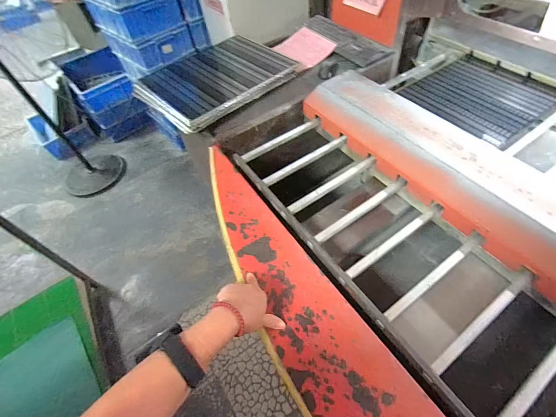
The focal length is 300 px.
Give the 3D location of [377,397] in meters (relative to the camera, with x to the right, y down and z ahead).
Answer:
(0.152, 0.283, 0.461)

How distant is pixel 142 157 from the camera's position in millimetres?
2326

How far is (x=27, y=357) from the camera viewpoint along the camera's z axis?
138.0cm

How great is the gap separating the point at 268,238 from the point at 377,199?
0.27 meters

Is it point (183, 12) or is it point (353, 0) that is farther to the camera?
point (183, 12)

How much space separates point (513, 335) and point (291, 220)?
0.49 metres

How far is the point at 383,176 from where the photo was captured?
0.76 metres

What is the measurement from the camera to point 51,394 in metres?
1.35

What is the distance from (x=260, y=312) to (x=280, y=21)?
1796mm

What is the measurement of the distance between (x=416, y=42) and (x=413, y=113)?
666 mm

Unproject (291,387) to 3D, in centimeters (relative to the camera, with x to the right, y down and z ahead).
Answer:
(2.2, 27.4, 47.7)

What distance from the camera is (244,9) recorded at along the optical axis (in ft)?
5.20

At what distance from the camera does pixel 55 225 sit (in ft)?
6.47

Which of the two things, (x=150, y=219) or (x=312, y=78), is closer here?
(x=312, y=78)

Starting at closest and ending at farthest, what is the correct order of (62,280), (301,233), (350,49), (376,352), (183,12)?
(376,352)
(301,233)
(350,49)
(62,280)
(183,12)

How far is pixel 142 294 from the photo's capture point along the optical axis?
1609mm

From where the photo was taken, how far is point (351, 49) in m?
1.09

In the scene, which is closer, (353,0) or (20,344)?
(353,0)

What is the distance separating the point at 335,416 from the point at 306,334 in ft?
0.40

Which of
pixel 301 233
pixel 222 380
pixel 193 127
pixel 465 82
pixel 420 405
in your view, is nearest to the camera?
pixel 420 405

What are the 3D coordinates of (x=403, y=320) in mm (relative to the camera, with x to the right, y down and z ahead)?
(242, 212, 576)

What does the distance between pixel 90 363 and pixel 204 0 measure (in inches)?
76.98

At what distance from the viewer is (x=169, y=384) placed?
0.38m
